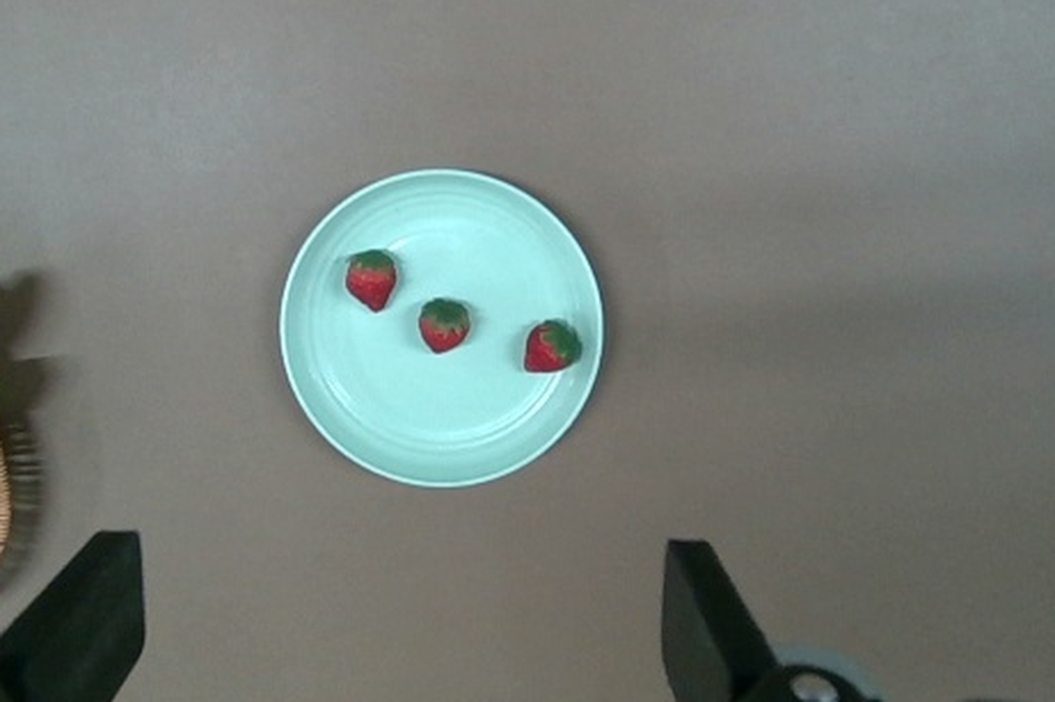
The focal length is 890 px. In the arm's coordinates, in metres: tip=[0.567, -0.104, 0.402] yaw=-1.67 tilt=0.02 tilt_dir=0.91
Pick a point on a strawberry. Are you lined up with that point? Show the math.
Strawberry: pixel (445, 318)
Spot straight below the gripper: (454, 307)
Offset right in the picture ≈ -0.006 m
Offset up in the picture ≈ -0.007 m
Picture right, in the arm's axes = (cos(yaw), sin(yaw)) = (cos(-1.67), sin(-1.67)) = (-0.099, -0.995)
Picture up, in the arm's axes = (-sin(yaw), cos(yaw)) = (0.995, -0.099)
Move = offset right × picture right + offset up × picture up = -0.006 × (-0.099, -0.995) + (-0.007) × (0.995, -0.099) = (-0.006, 0.007) m
Target = tip + move = (0.567, -0.104) + (-0.006, 0.007) = (0.561, -0.097) m
Length of the move = √((-0.006)² + 0.007²) = 0.009 m
Lined up (within 0.02 m)? 0.009 < 0.02, so yes
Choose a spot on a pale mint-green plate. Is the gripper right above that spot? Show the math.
Pale mint-green plate: pixel (456, 417)
Spot straight below the gripper: (454, 307)
Offset right in the picture ≈ -0.001 m
Offset up in the picture ≈ -0.074 m
Picture right, in the arm's axes = (cos(yaw), sin(yaw)) = (cos(-1.67), sin(-1.67)) = (-0.099, -0.995)
Picture up, in the arm's axes = (-sin(yaw), cos(yaw)) = (0.995, -0.099)
Move = offset right × picture right + offset up × picture up = -0.001 × (-0.099, -0.995) + (-0.074) × (0.995, -0.099) = (-0.074, 0.008) m
Target = tip + move = (0.567, -0.104) + (-0.074, 0.008) = (0.493, -0.096) m
Length of the move = √((-0.074)² + 0.008²) = 0.074 m
Lined up (within 0.02 m)? 0.074 ≥ 0.02, so no
